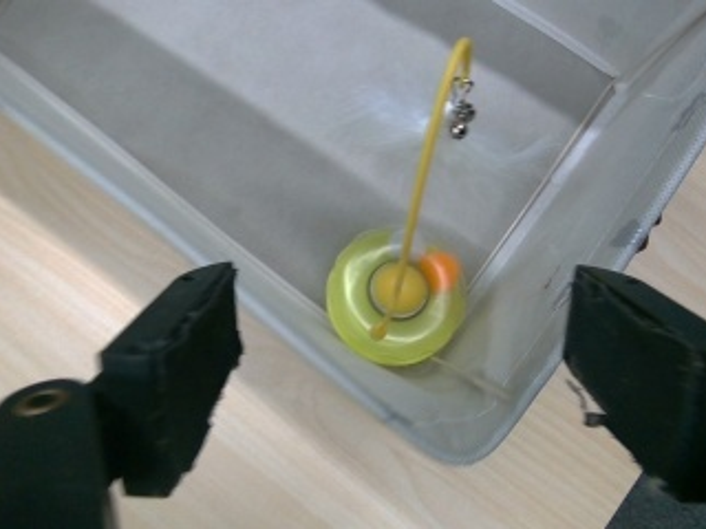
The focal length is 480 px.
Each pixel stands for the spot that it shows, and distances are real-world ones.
As the crow flies, the spot at (45, 270) to the spot at (201, 157) is 15 cm.
The z-distance from the camera to the spot at (561, 177) is 34 cm.
Of the spot at (45, 270) and the spot at (636, 228), nearest the camera position is the spot at (636, 228).
Along the camera's viewing axis, the spot at (40, 320) is 37 cm out.
From the viewpoint of this photo, the spot at (201, 157) is 37 cm away.
The camera's distance to the spot at (261, 236) comes out to 35 cm.
The distance from the camera to the spot at (276, 415) is 35 cm.
